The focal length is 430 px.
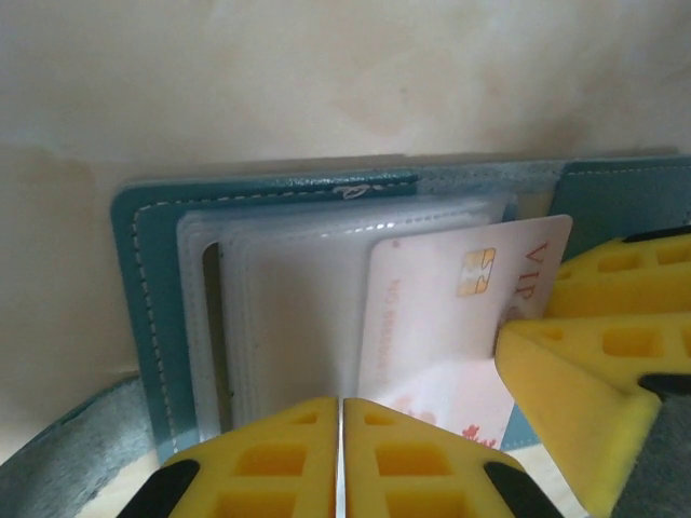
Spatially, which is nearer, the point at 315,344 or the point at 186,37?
the point at 186,37

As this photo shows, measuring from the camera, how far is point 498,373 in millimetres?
113

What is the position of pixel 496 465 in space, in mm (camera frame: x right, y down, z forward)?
(24, 31, 64)

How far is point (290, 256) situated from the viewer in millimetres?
83

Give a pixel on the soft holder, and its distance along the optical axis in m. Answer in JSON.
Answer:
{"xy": [151, 290], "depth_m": 0.079}

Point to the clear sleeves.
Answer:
[281, 313]

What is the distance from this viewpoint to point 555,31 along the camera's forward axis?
89 mm

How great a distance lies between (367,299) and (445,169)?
0.03 metres

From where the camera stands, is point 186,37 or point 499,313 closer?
point 186,37

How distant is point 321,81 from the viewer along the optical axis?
0.08m

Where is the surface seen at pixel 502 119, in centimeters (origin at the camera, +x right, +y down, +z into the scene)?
(3.7, -3.2, 9.4)

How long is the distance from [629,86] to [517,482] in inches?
3.91

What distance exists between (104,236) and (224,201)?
0.02 metres

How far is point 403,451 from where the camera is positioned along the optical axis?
0.07 m

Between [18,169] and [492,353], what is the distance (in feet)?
0.36

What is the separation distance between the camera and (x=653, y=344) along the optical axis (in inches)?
3.24

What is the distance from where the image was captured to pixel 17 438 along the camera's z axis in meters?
0.09

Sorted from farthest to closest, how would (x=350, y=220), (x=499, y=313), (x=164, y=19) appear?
(x=499, y=313) > (x=350, y=220) > (x=164, y=19)

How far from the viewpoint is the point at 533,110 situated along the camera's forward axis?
0.316 feet
